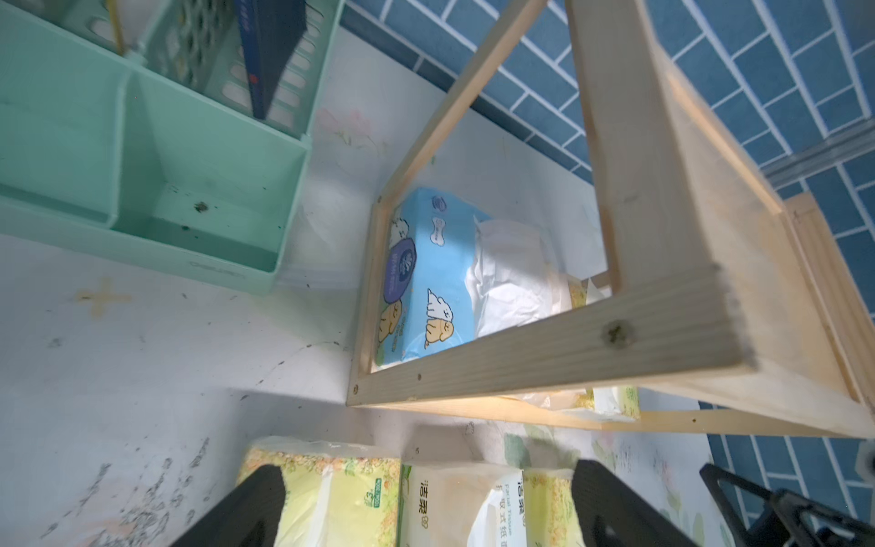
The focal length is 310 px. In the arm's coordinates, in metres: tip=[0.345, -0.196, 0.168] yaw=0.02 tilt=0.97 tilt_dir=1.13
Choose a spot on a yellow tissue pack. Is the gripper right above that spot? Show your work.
Yellow tissue pack: pixel (342, 481)
Going straight down, the gripper lands at: (322, 443)
Gap right in the image ≈ 0.013 m
Gap up in the image ≈ -0.020 m
Image right, in the arm's axes = (cos(yaw), sin(yaw)) = (cos(0.02), sin(0.02)) = (1.000, 0.020)
Image up, in the arm's axes = (-sin(yaw), cos(yaw)) = (-0.020, 1.000)
Move = gap right × image right + gap up × image up = 0.013 × (1.000, 0.020) + (-0.020) × (-0.020, 1.000) = (0.013, -0.020) m
Target = tip + move = (0.345, -0.196) + (0.013, -0.020) = (0.358, -0.216) m
Length of the move = √(0.013² + (-0.020)²) = 0.024 m
Lined up (within 0.02 m)? 0.024 ≥ 0.02, so no
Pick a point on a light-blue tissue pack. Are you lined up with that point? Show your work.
Light-blue tissue pack: pixel (426, 310)
Going straight down, the gripper lands at: (322, 443)
Gap right in the image ≈ 0.050 m
Gap up in the image ≈ 0.077 m
Image right, in the arm's axes = (cos(yaw), sin(yaw)) = (cos(0.02), sin(0.02)) = (1.000, 0.020)
Image up, in the arm's axes = (-sin(yaw), cos(yaw)) = (-0.020, 1.000)
Move = gap right × image right + gap up × image up = 0.050 × (1.000, 0.020) + 0.077 × (-0.020, 1.000) = (0.048, 0.078) m
Target = tip + move = (0.345, -0.196) + (0.048, 0.078) = (0.393, -0.118) m
Length of the move = √(0.048² + 0.078²) = 0.092 m
Lined up (within 0.02 m)? 0.092 ≥ 0.02, so no
